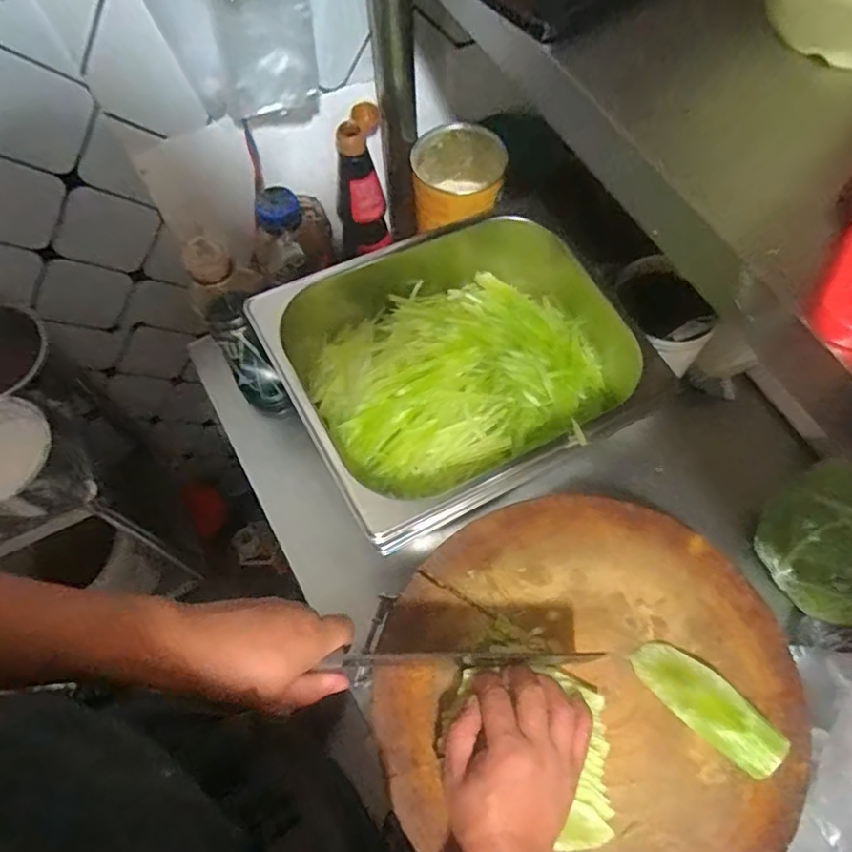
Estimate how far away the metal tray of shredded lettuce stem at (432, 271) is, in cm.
57.8
